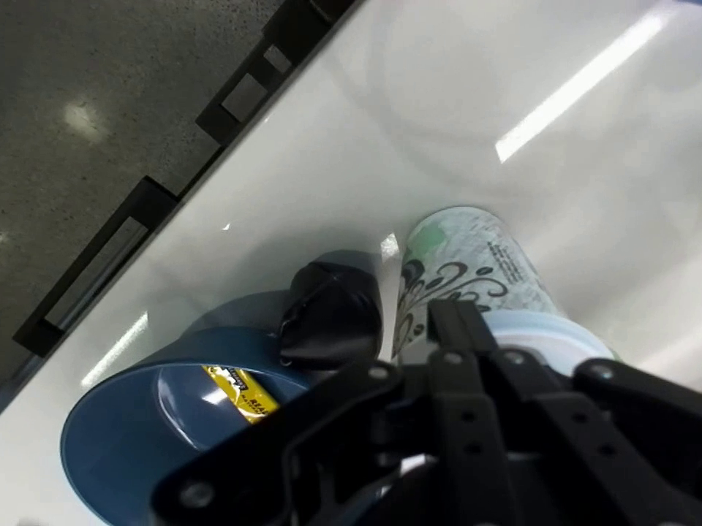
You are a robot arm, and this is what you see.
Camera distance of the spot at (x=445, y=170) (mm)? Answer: ~262 millimeters
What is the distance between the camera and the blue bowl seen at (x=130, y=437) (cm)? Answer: ~33.0 centimeters
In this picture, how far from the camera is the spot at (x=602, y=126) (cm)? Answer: ~24.9 centimeters
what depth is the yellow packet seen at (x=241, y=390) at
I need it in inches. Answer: ~12.9 inches
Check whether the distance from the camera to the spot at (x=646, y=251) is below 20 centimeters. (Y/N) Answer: N
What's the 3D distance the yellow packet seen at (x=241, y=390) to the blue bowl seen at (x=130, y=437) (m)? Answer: ~0.074 meters
